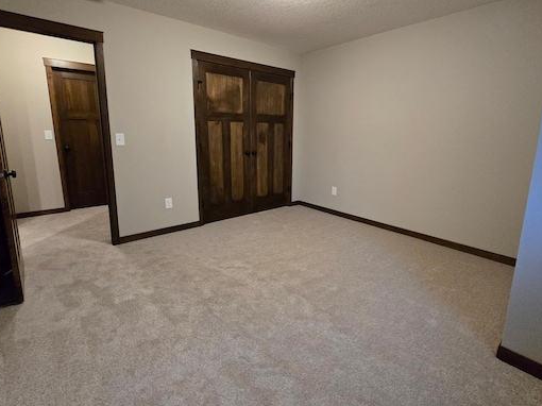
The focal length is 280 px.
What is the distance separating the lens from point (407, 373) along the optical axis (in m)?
1.45

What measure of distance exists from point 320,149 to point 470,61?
218 centimetres

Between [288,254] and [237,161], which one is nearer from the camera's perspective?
[288,254]

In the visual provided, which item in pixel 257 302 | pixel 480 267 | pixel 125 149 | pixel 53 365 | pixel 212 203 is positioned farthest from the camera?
pixel 212 203

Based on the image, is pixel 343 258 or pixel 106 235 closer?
pixel 343 258

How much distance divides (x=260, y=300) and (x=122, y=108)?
237cm

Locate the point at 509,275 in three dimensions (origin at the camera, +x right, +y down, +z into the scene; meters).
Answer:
(2.10, 0.64, 2.36)

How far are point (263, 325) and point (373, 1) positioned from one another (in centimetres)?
286

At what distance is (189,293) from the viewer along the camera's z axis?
222 cm

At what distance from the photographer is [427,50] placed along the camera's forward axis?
9.22 feet

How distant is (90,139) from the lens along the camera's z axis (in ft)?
14.7

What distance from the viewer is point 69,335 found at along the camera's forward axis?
1.82 meters

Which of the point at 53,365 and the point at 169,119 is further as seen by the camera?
the point at 169,119

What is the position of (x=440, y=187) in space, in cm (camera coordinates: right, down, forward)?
(189, -17, 297)

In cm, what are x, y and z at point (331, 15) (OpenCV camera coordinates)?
(63, -195, 275)

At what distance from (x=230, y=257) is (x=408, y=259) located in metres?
1.76

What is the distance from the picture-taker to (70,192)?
4449mm

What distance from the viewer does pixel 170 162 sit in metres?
3.38

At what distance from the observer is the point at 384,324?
182cm

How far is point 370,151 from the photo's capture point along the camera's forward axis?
357 cm

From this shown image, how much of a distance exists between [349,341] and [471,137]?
235cm

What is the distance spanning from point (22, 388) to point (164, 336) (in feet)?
2.05

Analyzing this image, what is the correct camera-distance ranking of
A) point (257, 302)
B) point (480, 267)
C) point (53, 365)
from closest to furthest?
1. point (53, 365)
2. point (257, 302)
3. point (480, 267)
